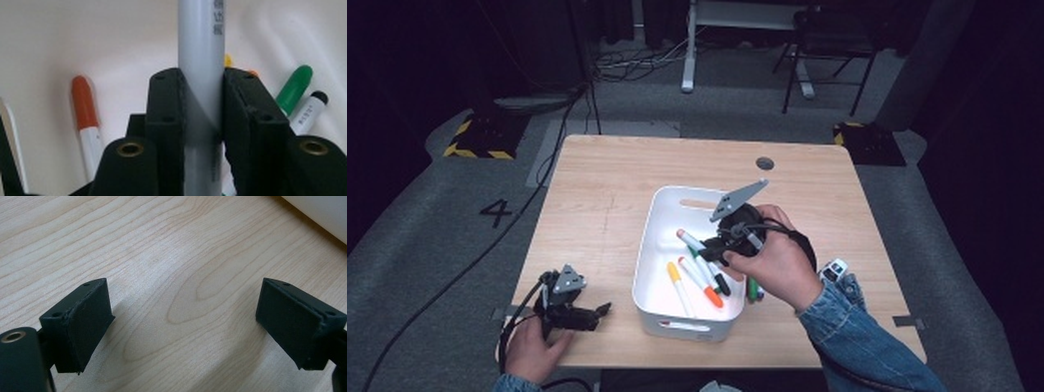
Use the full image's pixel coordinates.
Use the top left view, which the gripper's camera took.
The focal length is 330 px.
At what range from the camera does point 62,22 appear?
0.22 m

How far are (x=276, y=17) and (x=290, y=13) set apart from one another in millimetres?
12

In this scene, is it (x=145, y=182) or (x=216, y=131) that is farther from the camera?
(x=216, y=131)

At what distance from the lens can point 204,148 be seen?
0.352ft

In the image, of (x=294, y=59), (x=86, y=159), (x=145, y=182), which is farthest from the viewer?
(x=294, y=59)

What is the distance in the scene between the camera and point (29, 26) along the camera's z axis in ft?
0.66

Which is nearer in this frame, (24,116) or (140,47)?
(24,116)

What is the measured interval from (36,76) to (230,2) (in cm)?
16.3

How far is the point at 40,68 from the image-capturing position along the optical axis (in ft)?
0.78

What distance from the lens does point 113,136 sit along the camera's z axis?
269 millimetres

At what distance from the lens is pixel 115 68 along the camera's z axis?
282mm

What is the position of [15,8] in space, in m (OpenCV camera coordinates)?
(-0.091, -0.052, 0.185)

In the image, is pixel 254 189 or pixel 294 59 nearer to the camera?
pixel 254 189

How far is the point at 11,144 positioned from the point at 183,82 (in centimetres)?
12.5

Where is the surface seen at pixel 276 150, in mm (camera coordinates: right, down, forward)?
(24, 12, 78)

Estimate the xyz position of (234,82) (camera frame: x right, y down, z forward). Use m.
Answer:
(0.018, -0.005, 0.098)

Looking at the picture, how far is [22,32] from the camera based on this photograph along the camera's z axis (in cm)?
20.2

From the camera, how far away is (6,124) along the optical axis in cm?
18.4

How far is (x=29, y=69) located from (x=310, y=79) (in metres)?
0.22

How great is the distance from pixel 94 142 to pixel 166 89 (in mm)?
178

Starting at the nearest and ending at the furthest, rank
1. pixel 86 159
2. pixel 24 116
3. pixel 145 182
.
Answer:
pixel 145 182 → pixel 24 116 → pixel 86 159

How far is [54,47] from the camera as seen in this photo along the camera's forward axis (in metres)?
0.23
